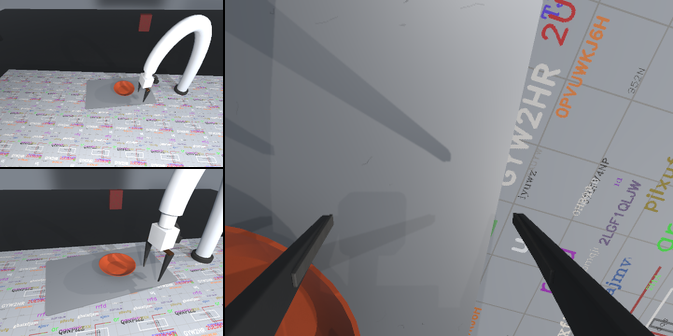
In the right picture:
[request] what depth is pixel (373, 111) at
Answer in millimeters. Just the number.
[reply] 149
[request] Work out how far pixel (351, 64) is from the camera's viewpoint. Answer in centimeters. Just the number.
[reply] 14.1
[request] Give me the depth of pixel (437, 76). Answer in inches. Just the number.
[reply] 5.7
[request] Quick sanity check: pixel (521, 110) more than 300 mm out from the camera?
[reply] no
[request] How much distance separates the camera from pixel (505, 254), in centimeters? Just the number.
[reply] 18.0
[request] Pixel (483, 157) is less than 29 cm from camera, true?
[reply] yes
